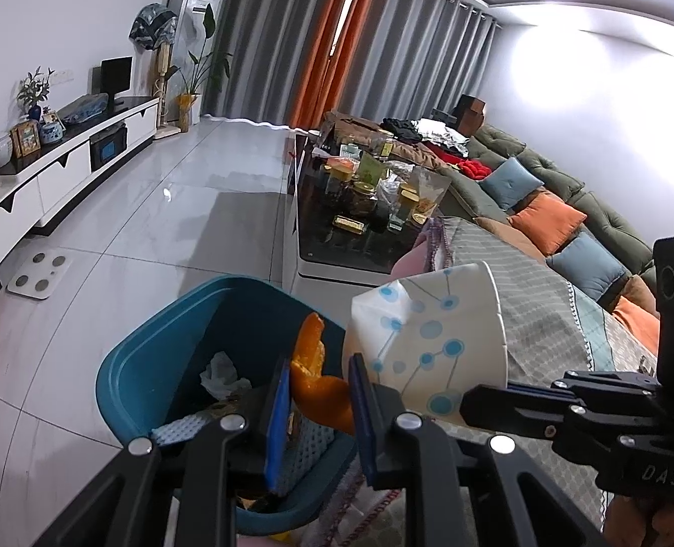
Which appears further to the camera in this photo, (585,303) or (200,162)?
(200,162)

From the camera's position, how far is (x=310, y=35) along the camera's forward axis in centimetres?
249.4

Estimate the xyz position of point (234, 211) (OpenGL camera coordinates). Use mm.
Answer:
(-552, 340, -1593)

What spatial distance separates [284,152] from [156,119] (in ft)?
3.79

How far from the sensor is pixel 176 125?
2389 mm

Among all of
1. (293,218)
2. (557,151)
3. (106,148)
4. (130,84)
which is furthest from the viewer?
(557,151)

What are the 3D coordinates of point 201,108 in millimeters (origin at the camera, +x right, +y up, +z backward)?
(-1420, 1792, -2746)

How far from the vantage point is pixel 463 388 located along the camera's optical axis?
118 millimetres

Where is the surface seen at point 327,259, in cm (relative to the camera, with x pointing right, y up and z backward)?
(-2.4, 3.8, -82.2)

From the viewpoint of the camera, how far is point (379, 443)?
75 mm

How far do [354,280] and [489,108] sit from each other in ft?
10.35

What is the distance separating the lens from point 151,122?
6.318 ft

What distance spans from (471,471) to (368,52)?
355.3 cm

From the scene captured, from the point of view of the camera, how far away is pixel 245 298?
0.968 ft

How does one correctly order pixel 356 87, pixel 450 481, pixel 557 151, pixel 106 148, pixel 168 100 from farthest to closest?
pixel 356 87
pixel 168 100
pixel 557 151
pixel 106 148
pixel 450 481

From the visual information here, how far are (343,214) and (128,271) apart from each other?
0.89 m

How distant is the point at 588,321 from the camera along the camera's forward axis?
0.33 m

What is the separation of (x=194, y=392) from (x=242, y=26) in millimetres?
3427

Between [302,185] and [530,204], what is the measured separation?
5.033 feet

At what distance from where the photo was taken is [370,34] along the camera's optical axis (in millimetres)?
2532

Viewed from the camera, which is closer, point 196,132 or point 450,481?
point 450,481

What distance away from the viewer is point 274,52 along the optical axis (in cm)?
255.4
